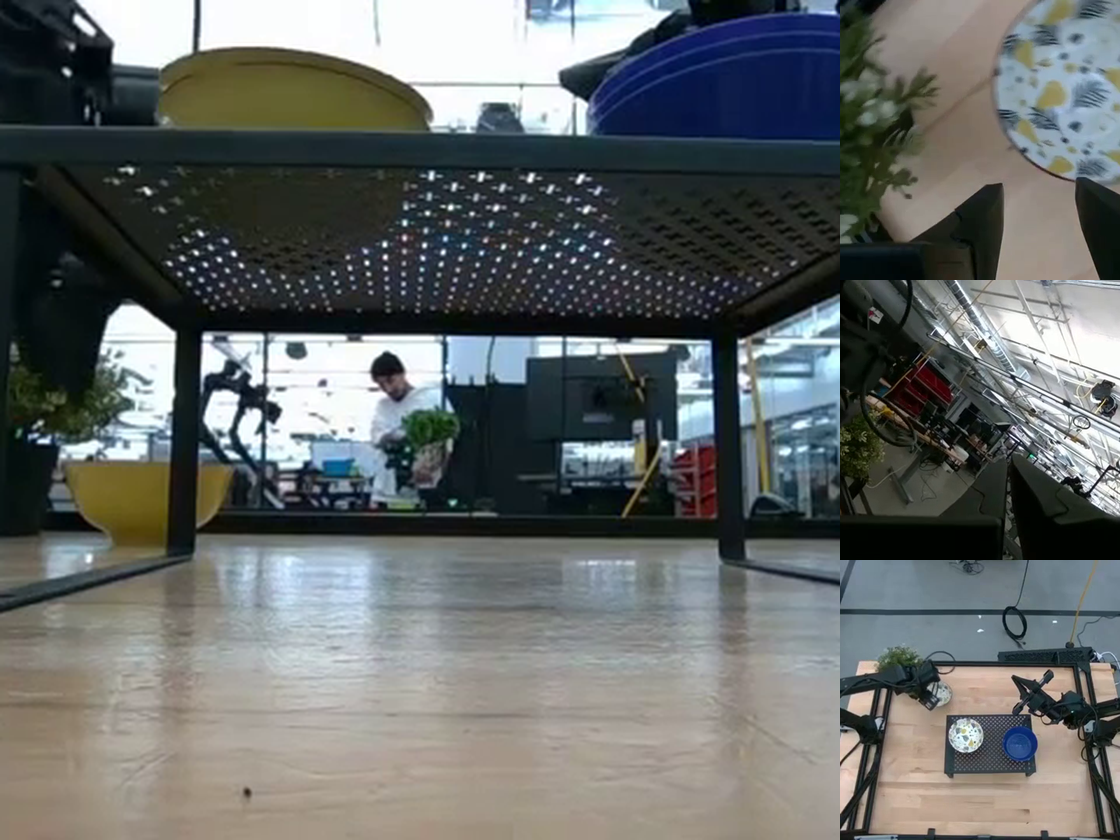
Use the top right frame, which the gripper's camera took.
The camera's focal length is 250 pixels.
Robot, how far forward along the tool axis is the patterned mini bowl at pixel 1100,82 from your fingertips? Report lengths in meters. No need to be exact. The forward distance from the fingertips along the approach axis to the patterned mini bowl at pixel 1100,82 is 0.10 m.
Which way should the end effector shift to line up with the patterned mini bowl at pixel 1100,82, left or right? Relative to the end effector, the patterned mini bowl at pixel 1100,82 falls on the right.
